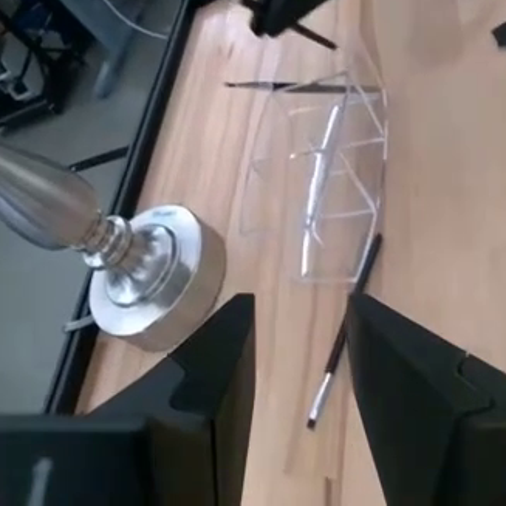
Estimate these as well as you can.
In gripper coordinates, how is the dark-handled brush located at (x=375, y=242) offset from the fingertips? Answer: The hand-frame displacement from the fingertips to the dark-handled brush located at (x=375, y=242) is 2.9 inches right, 2.9 inches down and 9.3 inches forward.
